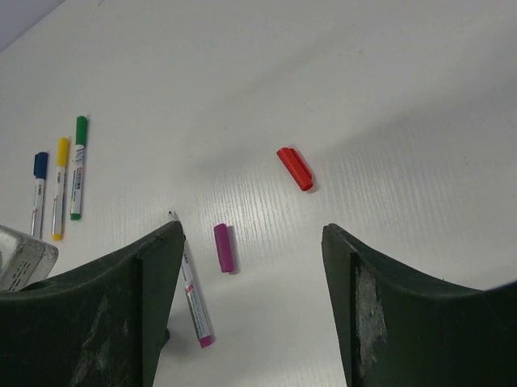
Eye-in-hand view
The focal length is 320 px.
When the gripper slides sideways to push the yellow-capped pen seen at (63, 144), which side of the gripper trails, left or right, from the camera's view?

right

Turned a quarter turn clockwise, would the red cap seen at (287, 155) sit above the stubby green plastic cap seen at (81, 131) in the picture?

no

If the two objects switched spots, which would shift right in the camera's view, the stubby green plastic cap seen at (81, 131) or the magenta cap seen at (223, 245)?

the stubby green plastic cap

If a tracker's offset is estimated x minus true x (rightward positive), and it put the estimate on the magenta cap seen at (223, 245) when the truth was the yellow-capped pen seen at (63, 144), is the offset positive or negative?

positive

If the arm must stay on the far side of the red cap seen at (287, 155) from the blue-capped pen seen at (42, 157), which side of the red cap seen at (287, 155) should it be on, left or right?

right

